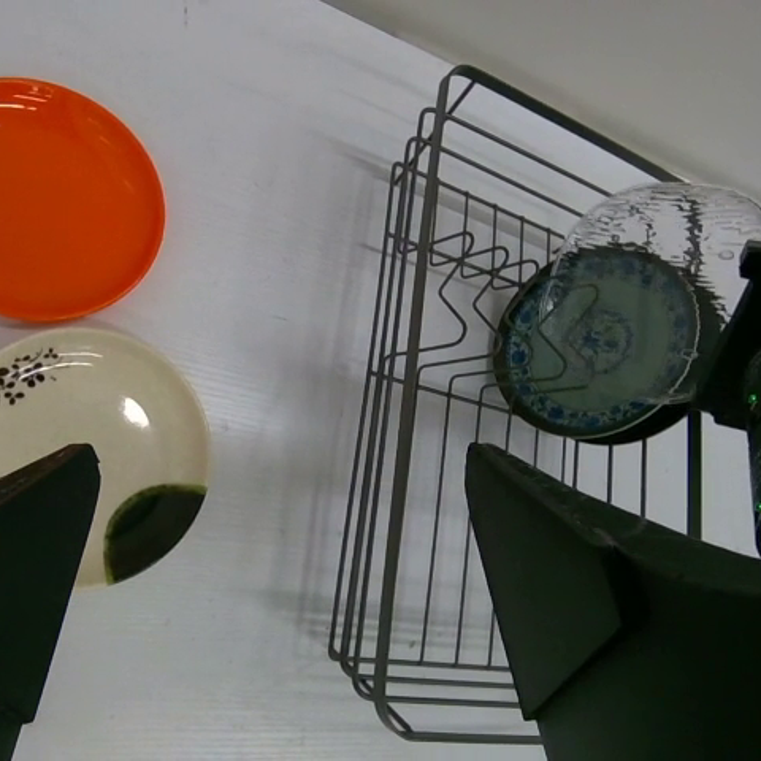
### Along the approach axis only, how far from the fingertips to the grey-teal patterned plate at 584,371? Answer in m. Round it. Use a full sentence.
To be level with the grey-teal patterned plate at 584,371, the gripper must still advance 0.22 meters.

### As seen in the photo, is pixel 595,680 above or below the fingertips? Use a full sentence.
In the photo, pixel 595,680 is below the fingertips.

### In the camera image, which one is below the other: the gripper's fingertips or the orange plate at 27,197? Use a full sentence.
In the camera image, the gripper's fingertips are below the orange plate at 27,197.

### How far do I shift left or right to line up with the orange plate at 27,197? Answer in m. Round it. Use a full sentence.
The lateral shift required before the jaws line up with the orange plate at 27,197 is 0.16 meters to the left.

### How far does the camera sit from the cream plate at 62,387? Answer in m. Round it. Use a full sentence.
The cream plate at 62,387 has a depth from the camera of 0.37 meters.

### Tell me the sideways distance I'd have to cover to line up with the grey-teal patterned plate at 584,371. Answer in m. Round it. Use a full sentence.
The off-center distance of the grey-teal patterned plate at 584,371 from the gripper centerline is 0.22 meters to the right.

